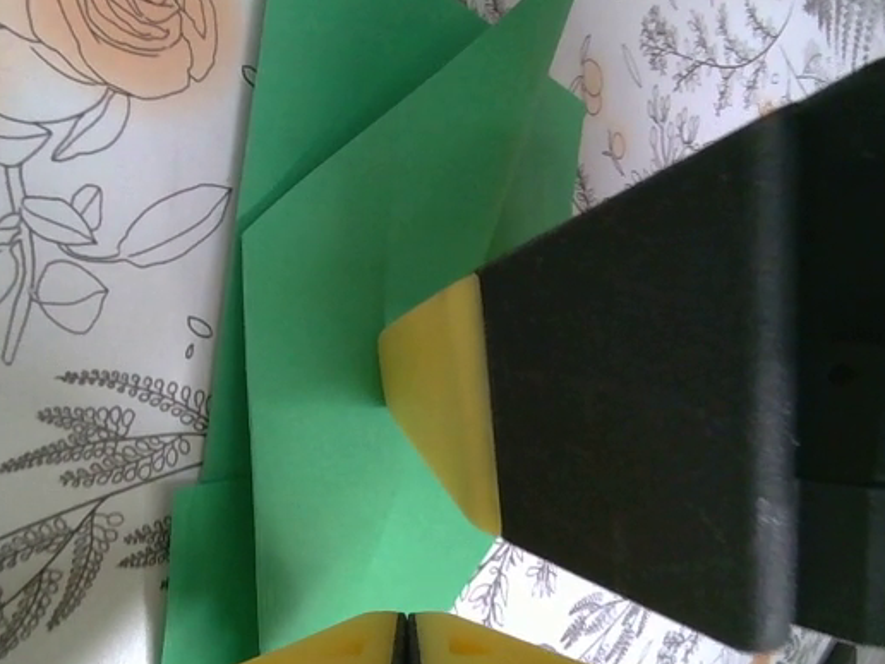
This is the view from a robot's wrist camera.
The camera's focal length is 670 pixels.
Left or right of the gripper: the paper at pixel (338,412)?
left
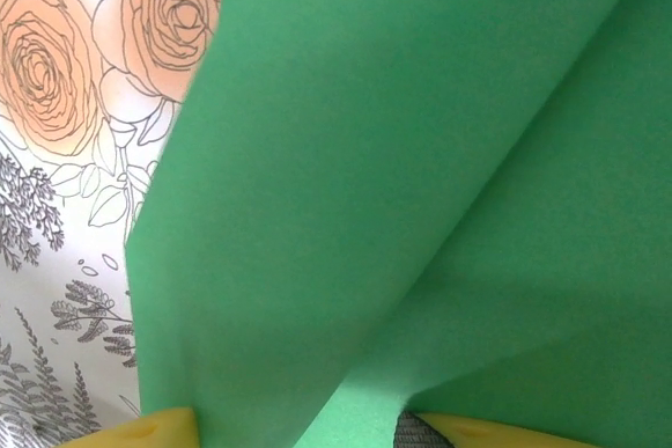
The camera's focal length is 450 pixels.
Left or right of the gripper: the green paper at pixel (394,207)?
right
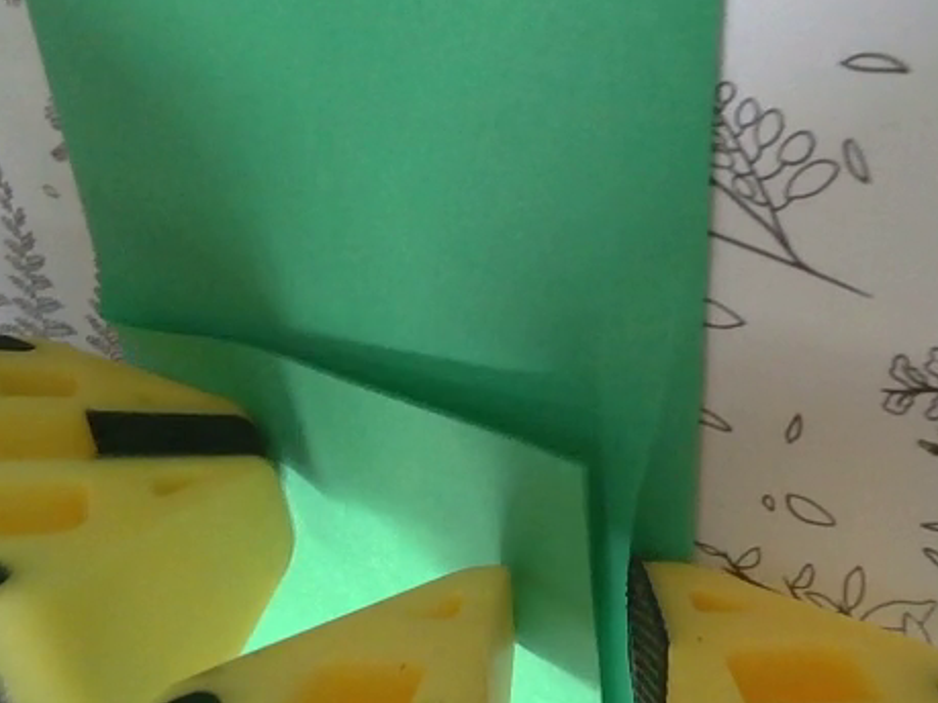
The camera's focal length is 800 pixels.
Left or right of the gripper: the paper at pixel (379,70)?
left
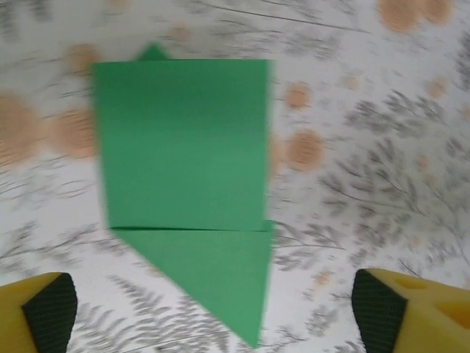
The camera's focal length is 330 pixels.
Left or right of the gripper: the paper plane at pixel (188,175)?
left
